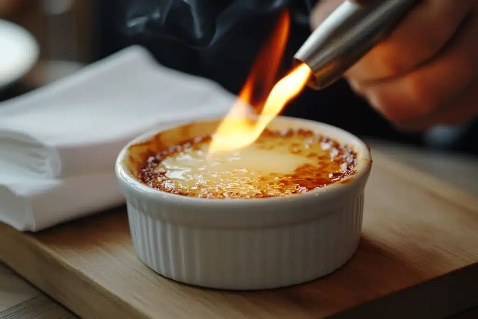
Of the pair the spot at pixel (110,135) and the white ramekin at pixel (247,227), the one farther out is the spot at pixel (110,135).
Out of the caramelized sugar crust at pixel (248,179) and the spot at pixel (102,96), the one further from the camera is the spot at pixel (102,96).
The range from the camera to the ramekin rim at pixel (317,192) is 0.336 meters.
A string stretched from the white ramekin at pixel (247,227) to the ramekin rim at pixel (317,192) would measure 0.029 meters.
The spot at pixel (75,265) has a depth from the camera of 0.356 meters.
